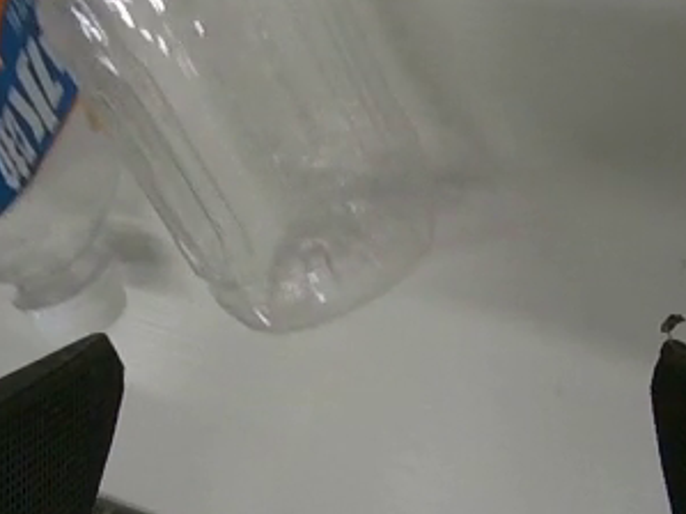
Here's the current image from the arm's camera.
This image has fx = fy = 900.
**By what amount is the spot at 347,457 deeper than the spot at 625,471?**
roughly 0.061 m

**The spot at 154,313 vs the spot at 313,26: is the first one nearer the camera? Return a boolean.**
false

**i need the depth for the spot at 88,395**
roughly 0.141 m

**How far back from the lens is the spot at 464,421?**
roughly 0.302 m

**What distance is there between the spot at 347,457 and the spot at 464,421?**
roughly 0.061 m

